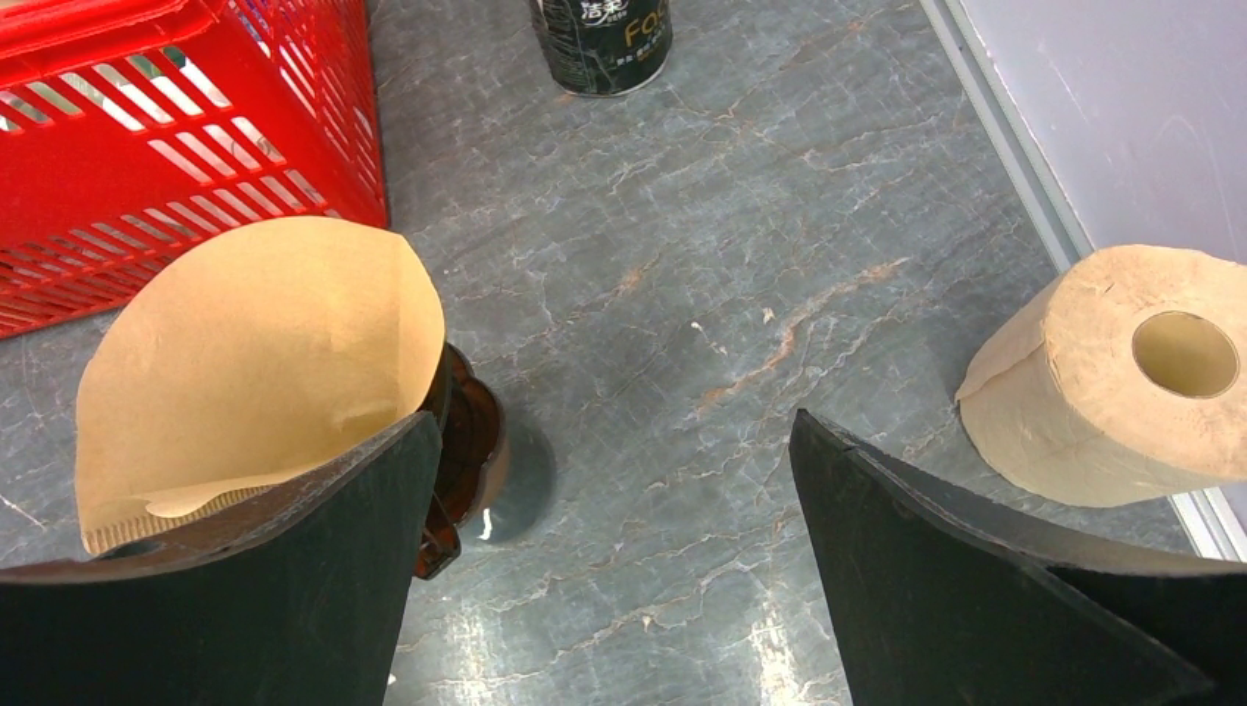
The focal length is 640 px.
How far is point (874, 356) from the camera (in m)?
0.40
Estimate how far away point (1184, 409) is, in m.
0.27
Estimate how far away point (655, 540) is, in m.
0.38
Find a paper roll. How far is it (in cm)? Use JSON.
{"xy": [1102, 396], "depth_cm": 27.5}
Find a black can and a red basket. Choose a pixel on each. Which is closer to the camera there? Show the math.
Black can: at (603, 37), depth ~ 43.2 cm
Red basket: at (188, 106), depth ~ 31.3 cm
Comparison: 31.3 < 43.2
Closer to the camera: red basket
